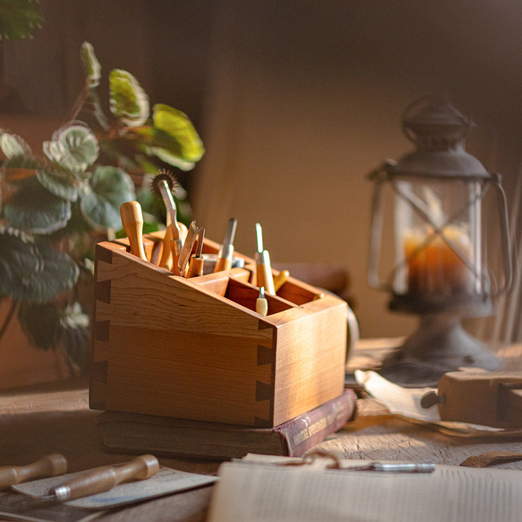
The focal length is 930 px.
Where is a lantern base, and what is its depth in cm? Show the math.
Location: (436, 351)
Opposite edges: (379, 371), (482, 343)
Span in the image = sqrt((482 - 379)**2 + (371 - 343)**2) = 107 px
Real span ~ 11.0 cm
Distance = focal length * real span / span in the image = 930 * 11.0 / 107 = 95.6 cm
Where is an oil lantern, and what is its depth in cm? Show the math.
Location: (439, 243)
Opposite edges: (435, 97), (439, 374)
Span in the image = sqrt((439 - 435)**2 + (374 - 97)**2) = 277 px
Real span ~ 29.2 cm
Distance = focal length * real span / span in the image = 930 * 29.2 / 277 = 98.0 cm
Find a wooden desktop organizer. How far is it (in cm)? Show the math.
Location: (209, 342)
Opposite edges: (94, 321), (342, 365)
Span in the image = sqrt((342 - 94)**2 + (365 - 321)**2) = 252 px
Real span ~ 19.4 cm
Distance = focal length * real span / span in the image = 930 * 19.4 / 252 = 71.6 cm
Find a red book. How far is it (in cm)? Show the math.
Location: (224, 433)
Opposite edges: (103, 439), (353, 416)
Span in the image = sqrt((353 - 103)**2 + (439 - 416)**2) = 251 px
Real span ~ 19.2 cm
Distance = focal length * real span / span in the image = 930 * 19.2 / 251 = 71.1 cm
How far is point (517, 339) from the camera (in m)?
1.09
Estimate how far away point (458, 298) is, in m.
0.96
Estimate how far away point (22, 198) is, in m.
0.89
